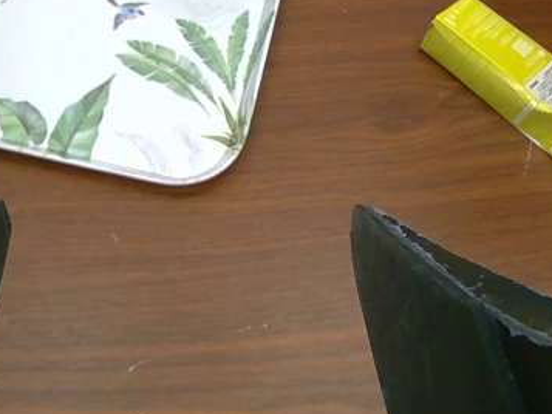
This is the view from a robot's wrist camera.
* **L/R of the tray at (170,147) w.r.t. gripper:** Left.
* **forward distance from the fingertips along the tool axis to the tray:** 17.0 cm.
